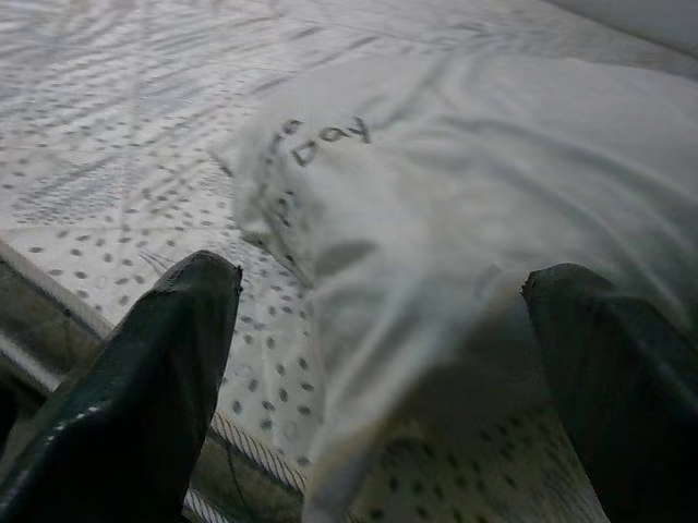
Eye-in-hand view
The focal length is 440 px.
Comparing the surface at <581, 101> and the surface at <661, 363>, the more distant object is the surface at <581, 101>.
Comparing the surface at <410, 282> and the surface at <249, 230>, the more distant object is the surface at <249, 230>.
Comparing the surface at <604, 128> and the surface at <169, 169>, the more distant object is the surface at <169, 169>.
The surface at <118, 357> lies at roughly 6 cm from the camera.
